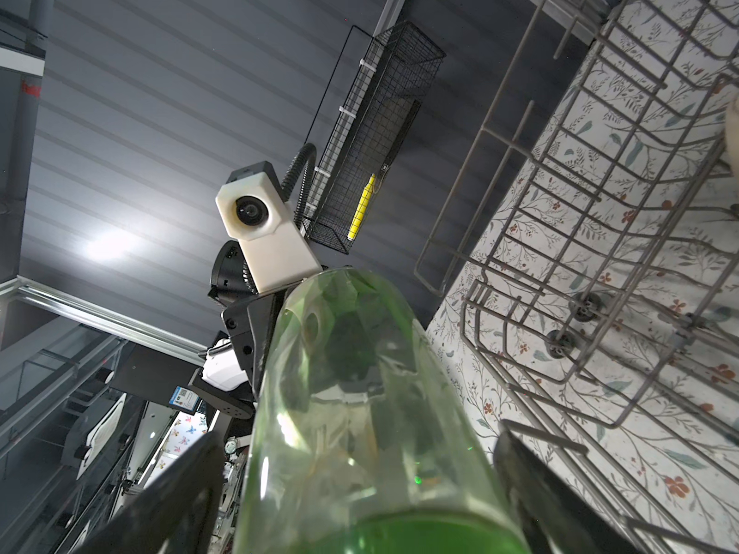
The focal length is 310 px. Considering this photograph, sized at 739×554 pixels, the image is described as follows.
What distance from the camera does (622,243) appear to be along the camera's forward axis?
39.5cm

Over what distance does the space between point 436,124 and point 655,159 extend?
0.400m

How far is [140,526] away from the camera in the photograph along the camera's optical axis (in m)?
0.060

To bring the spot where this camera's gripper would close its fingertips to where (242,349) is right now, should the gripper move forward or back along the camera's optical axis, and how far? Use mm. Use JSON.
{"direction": "forward", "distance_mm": 130}

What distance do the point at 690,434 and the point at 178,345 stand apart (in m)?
0.914

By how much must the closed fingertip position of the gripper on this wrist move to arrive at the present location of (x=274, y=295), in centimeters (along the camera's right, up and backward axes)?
(-5.9, 3.7, -11.1)

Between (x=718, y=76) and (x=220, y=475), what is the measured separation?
0.563m

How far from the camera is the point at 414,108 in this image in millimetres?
531

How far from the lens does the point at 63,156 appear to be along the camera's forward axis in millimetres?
619

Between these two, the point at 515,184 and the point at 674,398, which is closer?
the point at 674,398

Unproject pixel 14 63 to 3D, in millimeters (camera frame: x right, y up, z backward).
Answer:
(-1783, 1005, -1465)

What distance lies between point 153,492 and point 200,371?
474 mm

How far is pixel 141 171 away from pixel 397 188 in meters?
0.562

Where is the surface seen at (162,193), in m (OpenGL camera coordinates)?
(-0.458, 0.174, -0.665)

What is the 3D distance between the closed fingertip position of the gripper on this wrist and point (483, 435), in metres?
0.459

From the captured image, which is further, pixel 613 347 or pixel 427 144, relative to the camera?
pixel 427 144

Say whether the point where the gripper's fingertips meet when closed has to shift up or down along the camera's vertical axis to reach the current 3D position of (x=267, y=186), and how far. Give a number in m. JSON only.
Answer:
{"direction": "up", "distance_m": 0.100}

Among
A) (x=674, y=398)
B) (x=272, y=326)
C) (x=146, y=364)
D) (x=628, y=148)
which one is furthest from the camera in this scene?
(x=146, y=364)

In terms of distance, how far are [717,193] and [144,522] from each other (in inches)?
19.32

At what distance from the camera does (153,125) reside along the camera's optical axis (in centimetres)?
61.9

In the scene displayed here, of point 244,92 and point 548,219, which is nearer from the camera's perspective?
point 548,219

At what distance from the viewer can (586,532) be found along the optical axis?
0.064 meters

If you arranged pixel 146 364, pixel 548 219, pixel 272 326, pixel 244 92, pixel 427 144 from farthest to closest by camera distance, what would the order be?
pixel 146 364
pixel 427 144
pixel 244 92
pixel 548 219
pixel 272 326

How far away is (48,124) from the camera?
0.596m

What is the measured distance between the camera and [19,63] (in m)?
1.486

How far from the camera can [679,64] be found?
16.32 inches

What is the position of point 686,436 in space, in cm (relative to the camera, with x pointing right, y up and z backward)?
(27.2, -12.8, -28.1)
